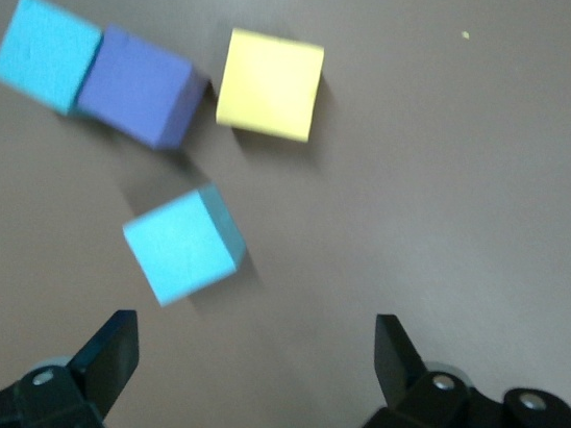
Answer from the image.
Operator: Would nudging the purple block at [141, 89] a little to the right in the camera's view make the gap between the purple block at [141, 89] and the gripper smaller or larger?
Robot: smaller
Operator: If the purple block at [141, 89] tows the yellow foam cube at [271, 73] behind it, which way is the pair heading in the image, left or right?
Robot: left
